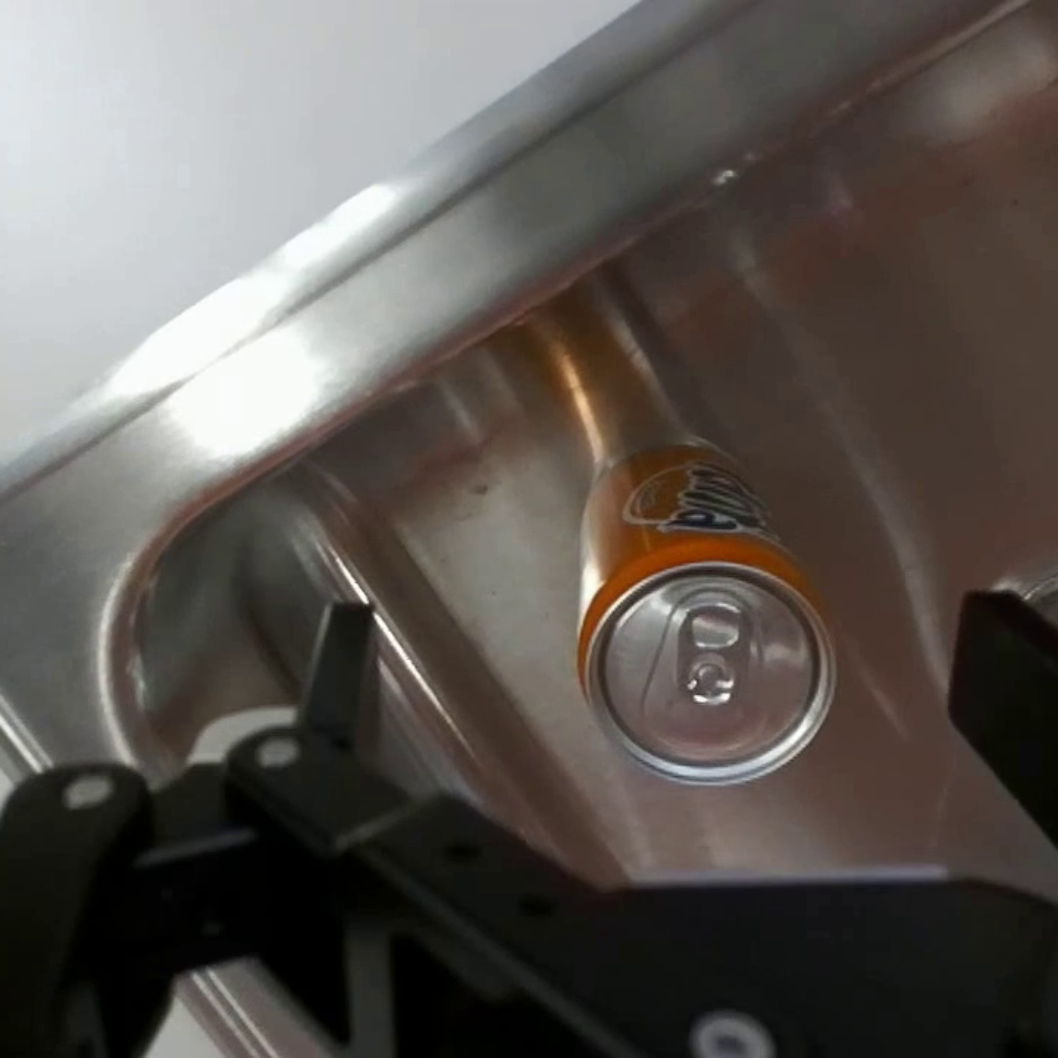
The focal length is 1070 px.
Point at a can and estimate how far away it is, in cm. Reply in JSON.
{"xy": [706, 644], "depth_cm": 23.4}
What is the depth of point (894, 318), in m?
0.311
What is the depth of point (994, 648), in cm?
14.9
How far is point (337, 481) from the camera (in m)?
0.318
